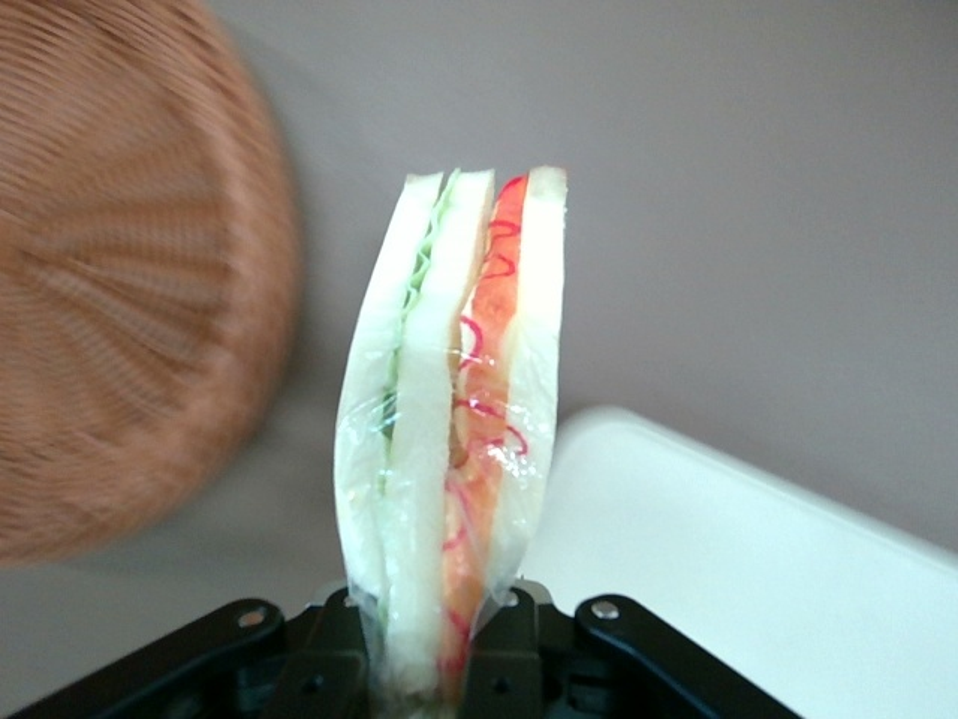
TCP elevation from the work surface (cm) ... 16
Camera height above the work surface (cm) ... 31
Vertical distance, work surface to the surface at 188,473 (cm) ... 6
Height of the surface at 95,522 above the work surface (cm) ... 5
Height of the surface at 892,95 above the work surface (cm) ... 0
